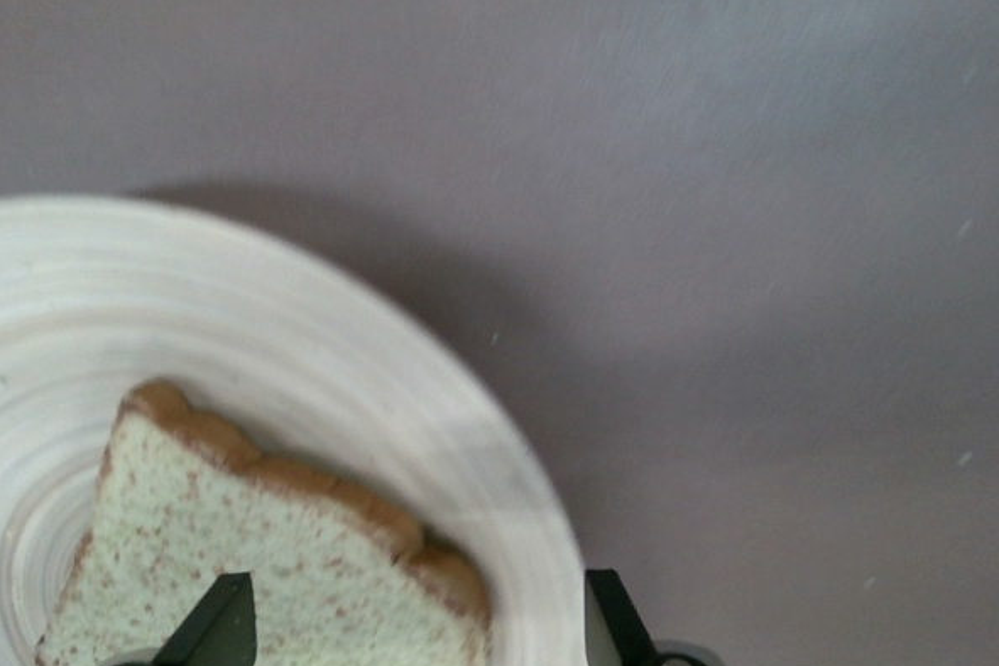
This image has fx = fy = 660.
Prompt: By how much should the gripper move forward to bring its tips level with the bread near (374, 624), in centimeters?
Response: 3.4

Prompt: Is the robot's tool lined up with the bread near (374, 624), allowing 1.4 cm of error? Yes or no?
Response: No.

